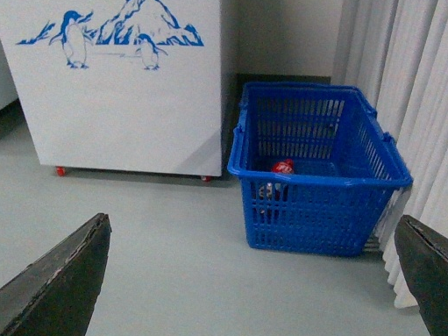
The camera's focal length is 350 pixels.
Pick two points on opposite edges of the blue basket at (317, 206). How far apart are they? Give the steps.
True size ≈ 33.7 cm
Edge pixels: (228, 161), (411, 177)
Size in the image = sqrt((411 - 228)^2 + (177 - 161)^2) = 184 px
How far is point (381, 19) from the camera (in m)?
0.786
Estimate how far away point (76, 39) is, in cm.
79.1
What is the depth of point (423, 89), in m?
0.603
